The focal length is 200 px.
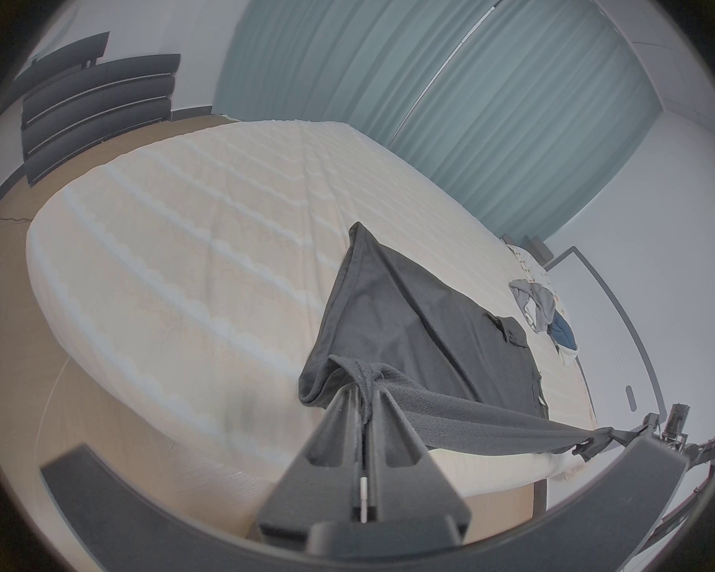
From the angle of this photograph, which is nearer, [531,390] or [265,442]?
[265,442]

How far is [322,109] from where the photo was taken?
1.243m

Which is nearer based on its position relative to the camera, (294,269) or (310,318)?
(310,318)

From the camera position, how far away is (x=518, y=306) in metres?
0.637

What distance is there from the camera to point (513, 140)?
1056mm

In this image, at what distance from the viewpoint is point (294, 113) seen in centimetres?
130.5

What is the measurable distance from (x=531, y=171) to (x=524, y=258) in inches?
29.16

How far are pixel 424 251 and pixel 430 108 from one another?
1387 mm

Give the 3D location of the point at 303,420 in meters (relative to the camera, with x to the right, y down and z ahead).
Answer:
(-0.045, 0.112, 0.146)

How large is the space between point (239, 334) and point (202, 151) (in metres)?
0.361

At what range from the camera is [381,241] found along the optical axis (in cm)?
37.4

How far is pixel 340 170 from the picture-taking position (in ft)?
1.605

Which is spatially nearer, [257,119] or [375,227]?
[375,227]

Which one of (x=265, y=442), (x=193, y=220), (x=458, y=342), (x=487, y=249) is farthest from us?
(x=487, y=249)

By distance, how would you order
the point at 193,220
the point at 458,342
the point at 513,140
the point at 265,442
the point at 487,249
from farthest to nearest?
the point at 513,140, the point at 487,249, the point at 458,342, the point at 193,220, the point at 265,442

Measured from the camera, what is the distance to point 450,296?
1.223 ft

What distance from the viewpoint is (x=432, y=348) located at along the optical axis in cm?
26.9

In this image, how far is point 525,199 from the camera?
136.0 cm

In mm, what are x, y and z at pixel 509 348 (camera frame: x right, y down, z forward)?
(369, 151, 404)

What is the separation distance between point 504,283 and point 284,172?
82.9 cm

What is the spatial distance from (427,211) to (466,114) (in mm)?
1163

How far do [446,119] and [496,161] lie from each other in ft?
1.683

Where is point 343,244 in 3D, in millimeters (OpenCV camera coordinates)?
(-22, -66, 312)
